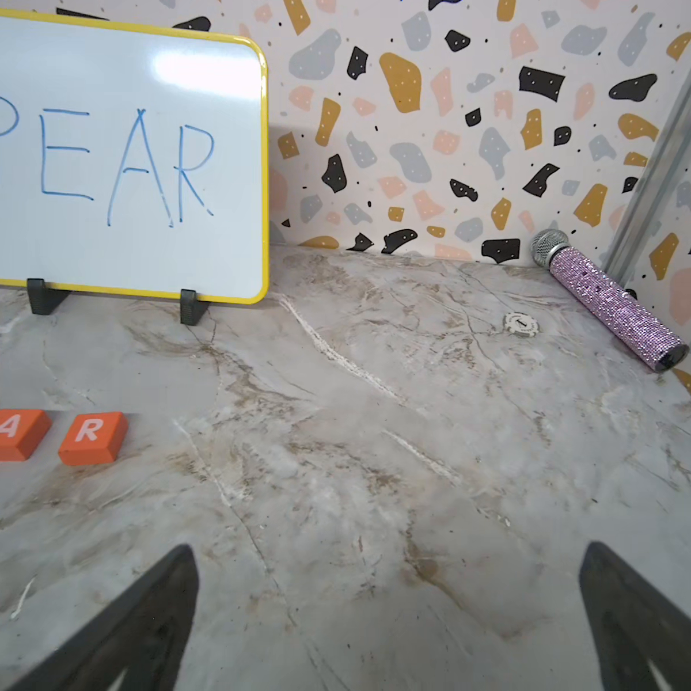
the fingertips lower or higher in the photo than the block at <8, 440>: lower
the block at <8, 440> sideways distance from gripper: left by 9.8 inches
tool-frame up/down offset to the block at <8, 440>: down by 3.1 inches
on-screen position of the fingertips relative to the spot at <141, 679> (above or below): above
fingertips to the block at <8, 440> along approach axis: 5.3 inches
